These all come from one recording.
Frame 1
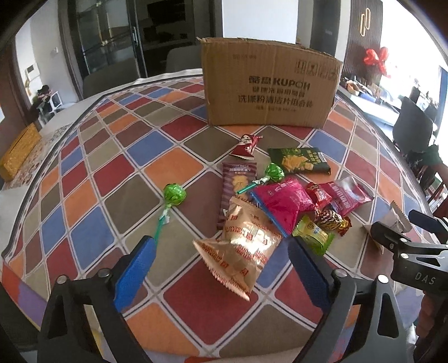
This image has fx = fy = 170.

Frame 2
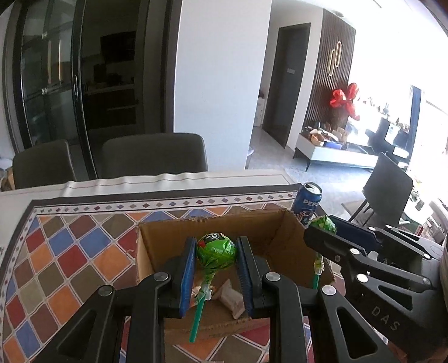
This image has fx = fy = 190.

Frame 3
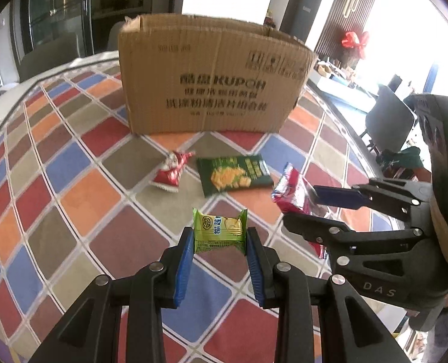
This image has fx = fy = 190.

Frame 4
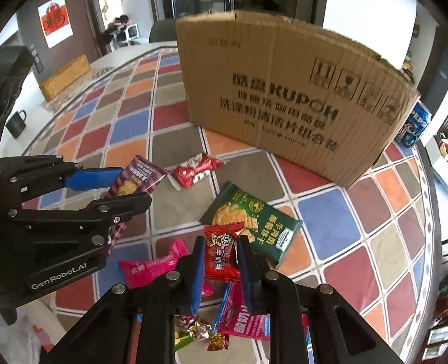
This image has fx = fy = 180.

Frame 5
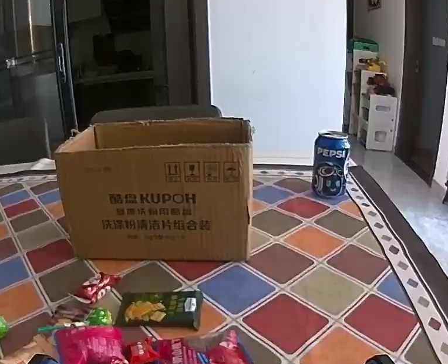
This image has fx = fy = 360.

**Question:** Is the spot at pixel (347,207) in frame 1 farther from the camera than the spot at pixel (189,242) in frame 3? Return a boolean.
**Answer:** True

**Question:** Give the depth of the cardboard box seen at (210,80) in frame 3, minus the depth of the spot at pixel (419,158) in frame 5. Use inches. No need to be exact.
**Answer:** -114 inches

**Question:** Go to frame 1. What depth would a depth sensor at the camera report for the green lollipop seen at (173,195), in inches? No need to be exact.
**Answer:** 7 inches

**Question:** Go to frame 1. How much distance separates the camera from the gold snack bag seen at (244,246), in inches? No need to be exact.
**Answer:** 5 inches

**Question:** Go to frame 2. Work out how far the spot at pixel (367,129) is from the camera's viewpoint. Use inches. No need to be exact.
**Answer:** 99 inches

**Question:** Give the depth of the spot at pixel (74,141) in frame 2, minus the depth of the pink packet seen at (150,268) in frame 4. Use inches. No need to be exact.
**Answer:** 40 inches

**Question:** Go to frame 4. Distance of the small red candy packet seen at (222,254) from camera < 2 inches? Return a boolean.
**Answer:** False

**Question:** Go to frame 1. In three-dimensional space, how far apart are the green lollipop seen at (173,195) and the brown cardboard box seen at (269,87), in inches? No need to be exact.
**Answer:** 8 inches

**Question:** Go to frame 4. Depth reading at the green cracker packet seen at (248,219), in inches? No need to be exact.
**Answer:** 6 inches

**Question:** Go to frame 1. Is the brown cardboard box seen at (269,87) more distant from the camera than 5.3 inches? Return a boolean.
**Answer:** True

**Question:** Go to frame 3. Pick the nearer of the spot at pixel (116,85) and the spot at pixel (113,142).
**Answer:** The spot at pixel (113,142)

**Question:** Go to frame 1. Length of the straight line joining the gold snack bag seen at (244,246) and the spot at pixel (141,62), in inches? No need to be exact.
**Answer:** 67 inches

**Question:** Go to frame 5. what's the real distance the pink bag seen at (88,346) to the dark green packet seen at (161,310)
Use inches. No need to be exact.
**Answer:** 4 inches

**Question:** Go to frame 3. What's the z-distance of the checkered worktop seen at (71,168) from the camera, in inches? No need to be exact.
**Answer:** 7 inches

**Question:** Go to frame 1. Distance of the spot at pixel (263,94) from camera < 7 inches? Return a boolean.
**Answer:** False

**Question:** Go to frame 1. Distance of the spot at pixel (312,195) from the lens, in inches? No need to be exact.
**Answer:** 7 inches

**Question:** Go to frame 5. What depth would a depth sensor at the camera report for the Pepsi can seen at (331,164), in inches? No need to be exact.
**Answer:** 23 inches

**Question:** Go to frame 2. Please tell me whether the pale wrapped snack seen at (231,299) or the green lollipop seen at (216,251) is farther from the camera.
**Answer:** The pale wrapped snack

